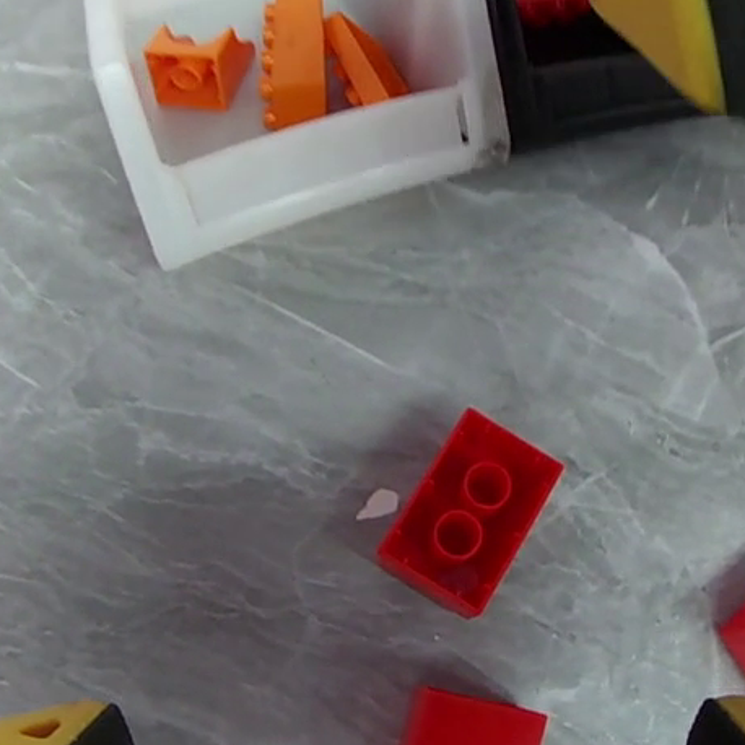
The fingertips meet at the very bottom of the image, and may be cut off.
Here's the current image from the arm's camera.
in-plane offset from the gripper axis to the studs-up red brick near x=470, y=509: Right by 0.013 meters, then down by 0.024 meters
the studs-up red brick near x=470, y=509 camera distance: 0.184 meters
